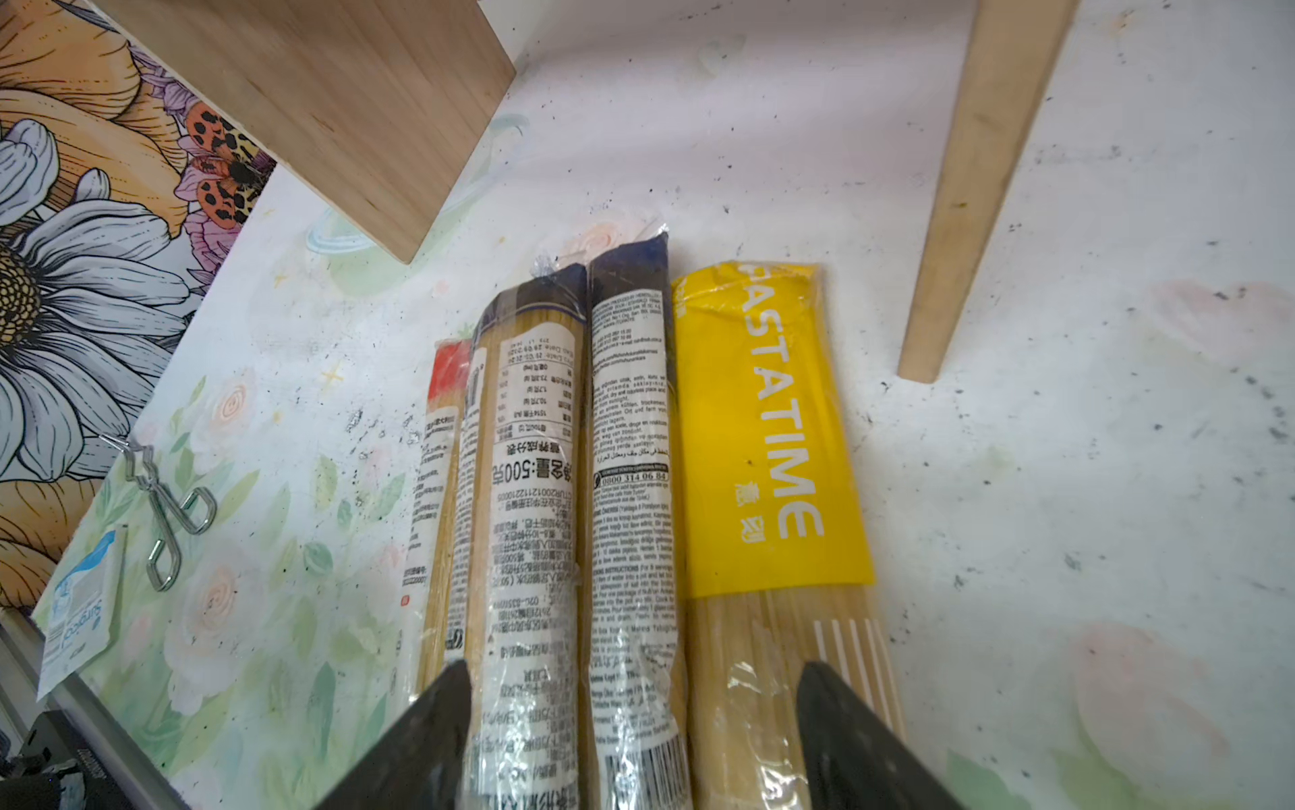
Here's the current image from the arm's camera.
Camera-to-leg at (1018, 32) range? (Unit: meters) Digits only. 0.079
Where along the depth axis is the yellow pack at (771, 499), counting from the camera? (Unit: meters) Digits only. 0.171
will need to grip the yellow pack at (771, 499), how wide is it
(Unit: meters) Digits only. 0.065
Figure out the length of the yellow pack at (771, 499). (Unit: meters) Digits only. 0.137
